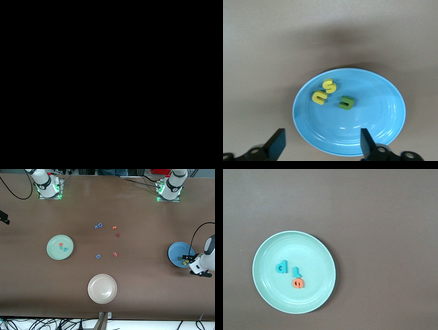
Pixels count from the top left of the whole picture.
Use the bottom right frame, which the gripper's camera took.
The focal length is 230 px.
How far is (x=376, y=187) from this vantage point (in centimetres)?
53.0

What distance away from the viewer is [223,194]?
23.56 inches

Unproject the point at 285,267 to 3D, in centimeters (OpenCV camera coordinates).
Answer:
(-10.6, 4.4, 57.4)

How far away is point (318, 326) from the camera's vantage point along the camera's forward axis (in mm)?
580

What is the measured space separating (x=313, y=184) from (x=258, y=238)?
0.612 ft

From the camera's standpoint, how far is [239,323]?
24.33 inches

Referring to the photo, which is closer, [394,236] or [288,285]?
[394,236]

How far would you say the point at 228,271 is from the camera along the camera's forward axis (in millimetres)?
612

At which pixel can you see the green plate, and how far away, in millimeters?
(268,293), 581 millimeters

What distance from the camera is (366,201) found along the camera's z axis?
53.7 centimetres

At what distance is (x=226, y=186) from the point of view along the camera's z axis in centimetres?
59.5

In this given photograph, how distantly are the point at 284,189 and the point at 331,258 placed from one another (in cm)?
19.8

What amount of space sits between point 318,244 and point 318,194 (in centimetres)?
11.8

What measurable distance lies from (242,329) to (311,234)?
31.1 centimetres

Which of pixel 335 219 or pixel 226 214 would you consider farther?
pixel 226 214

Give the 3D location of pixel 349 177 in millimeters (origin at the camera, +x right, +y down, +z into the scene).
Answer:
(45, -166, 540)

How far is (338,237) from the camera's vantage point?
1.820 feet
